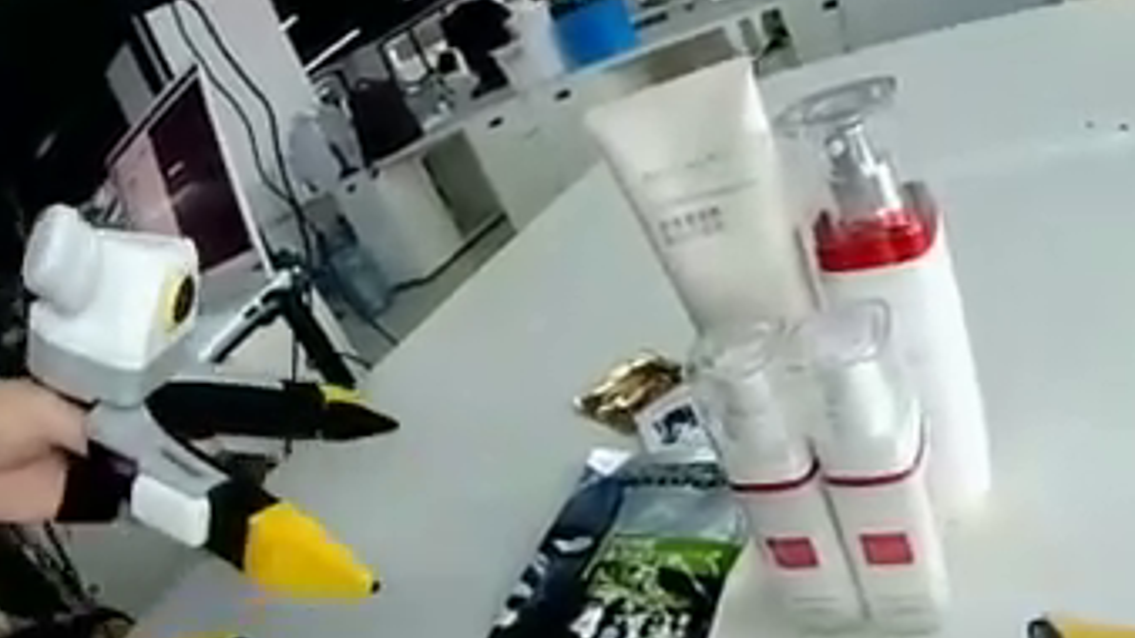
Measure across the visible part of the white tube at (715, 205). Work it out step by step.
Physical span ≈ 4.8 cm
Edge pixels: (647, 228), (784, 182)
Span in pixels = sqrt((784 - 647)^2 + (228 - 182)^2) = 145 px
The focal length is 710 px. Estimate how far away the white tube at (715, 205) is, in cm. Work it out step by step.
Distance from the camera = focal length * physical span / span in pixels = 710 * 4.8 / 145 = 23.5 cm
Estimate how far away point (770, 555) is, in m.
0.216
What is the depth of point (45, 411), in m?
0.211
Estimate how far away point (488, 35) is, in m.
3.622
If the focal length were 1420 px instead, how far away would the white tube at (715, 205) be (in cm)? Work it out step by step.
Distance from the camera = focal length * physical span / span in pixels = 1420 * 4.8 / 145 = 47.0 cm
